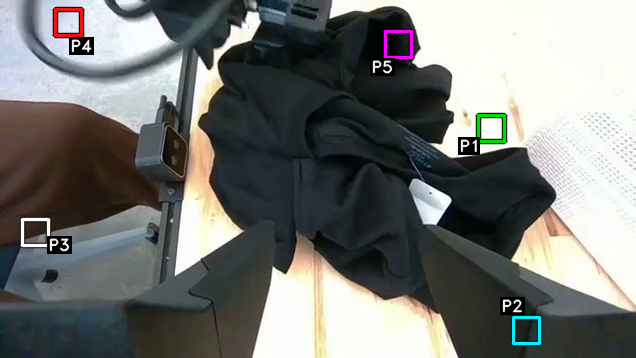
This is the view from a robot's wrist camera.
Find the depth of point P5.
33.0 cm
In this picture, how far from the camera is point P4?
144.6 cm
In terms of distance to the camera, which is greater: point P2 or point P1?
Point P1
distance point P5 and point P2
32.2 cm
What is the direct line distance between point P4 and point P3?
131.0 cm
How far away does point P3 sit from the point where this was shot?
61.4 cm
